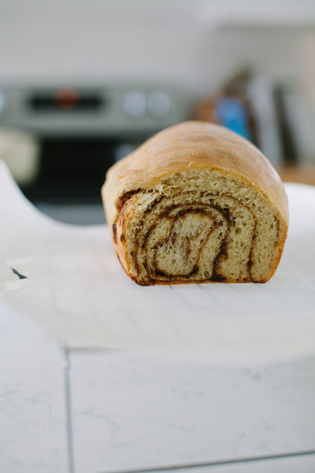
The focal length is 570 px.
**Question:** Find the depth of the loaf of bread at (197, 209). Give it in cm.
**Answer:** 37.9 cm.

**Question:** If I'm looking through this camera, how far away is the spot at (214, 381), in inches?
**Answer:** 12.8 in.

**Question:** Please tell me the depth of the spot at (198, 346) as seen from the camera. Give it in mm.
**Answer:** 289 mm.

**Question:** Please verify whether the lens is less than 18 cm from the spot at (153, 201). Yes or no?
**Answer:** No.

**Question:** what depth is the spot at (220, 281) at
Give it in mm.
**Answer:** 388 mm.

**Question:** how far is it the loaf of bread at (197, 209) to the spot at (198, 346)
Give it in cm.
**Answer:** 11.6 cm.

